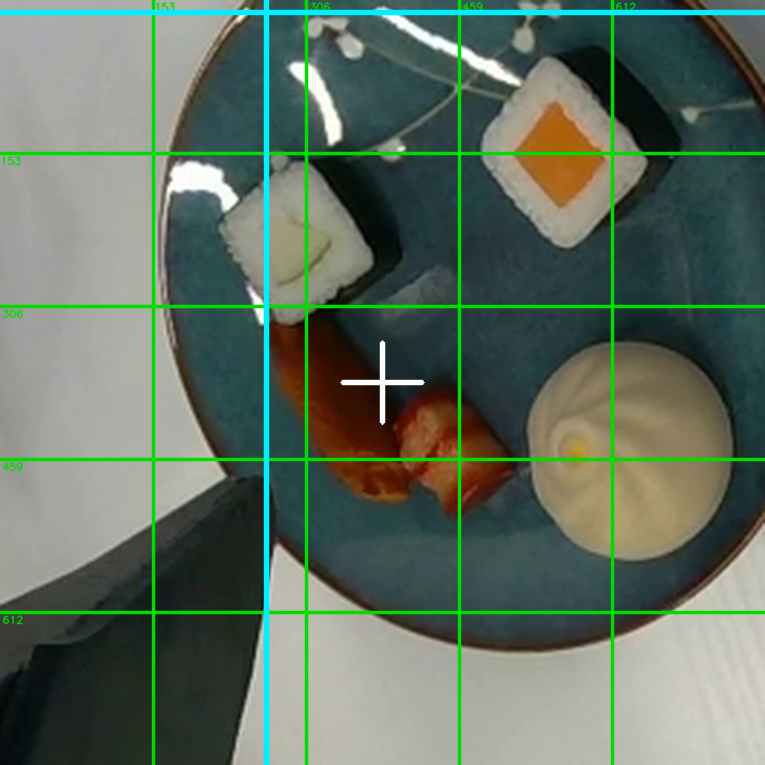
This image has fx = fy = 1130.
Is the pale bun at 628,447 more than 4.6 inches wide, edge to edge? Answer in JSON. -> {"value": false}
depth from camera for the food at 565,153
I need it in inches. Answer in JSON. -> {"value_in": 11.5}
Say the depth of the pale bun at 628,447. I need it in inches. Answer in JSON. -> {"value_in": 11.3}
